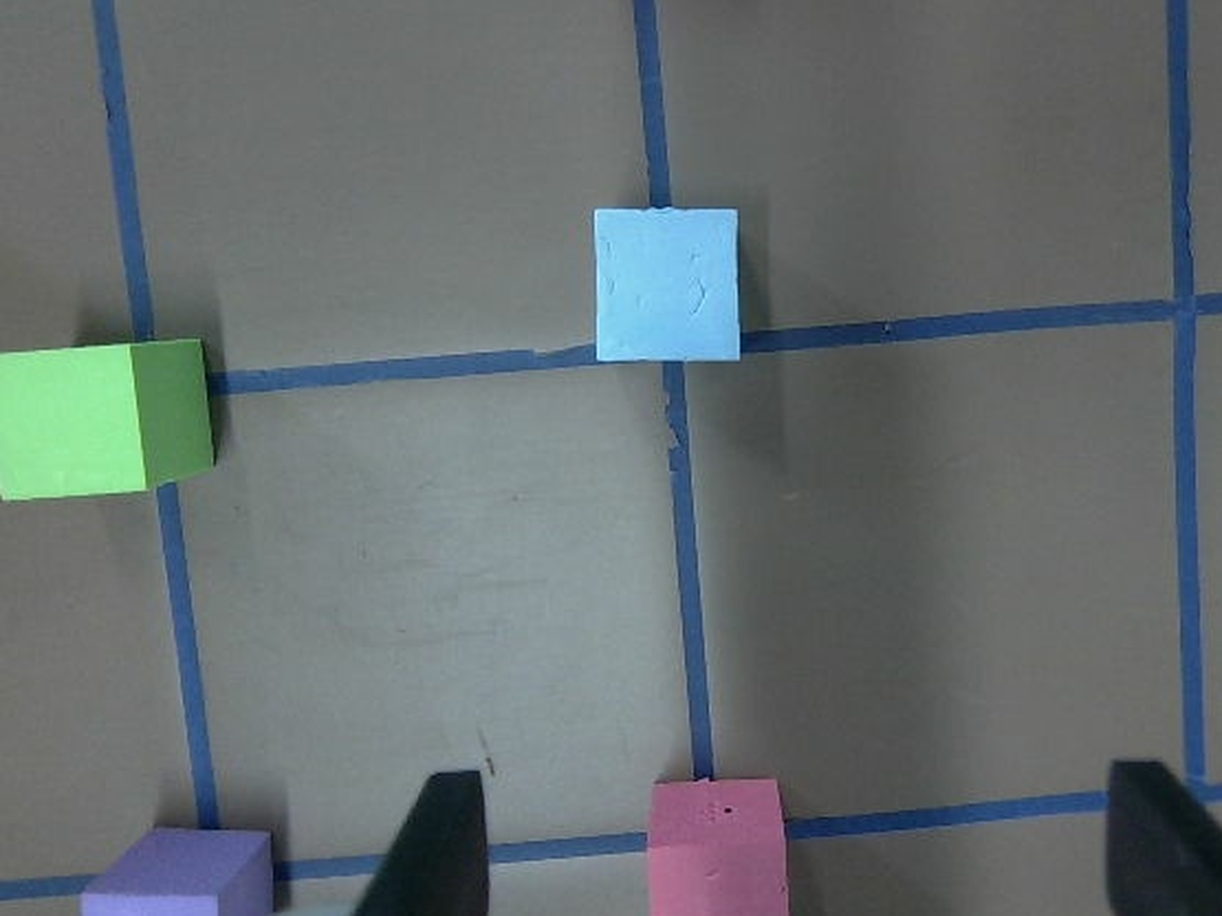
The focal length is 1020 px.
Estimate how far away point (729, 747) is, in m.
0.495
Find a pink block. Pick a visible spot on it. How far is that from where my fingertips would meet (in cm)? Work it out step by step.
Where the fingertips would meet: pixel (789, 788), depth ≈ 16.0 cm
Pink block: pixel (718, 859), depth ≈ 43.8 cm
Forward = object depth − fingertip depth = 43.8 − 16.0 = 27.8 cm
Right of the fingertips ≈ -0.9 cm
Down from the fingertips ≈ 13.0 cm
Distance = √(forward² + right² + down²) = √(27.8² + (-0.9)² + 13.0²) = 30.7 cm
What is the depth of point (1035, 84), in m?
0.465
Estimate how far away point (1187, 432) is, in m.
0.483
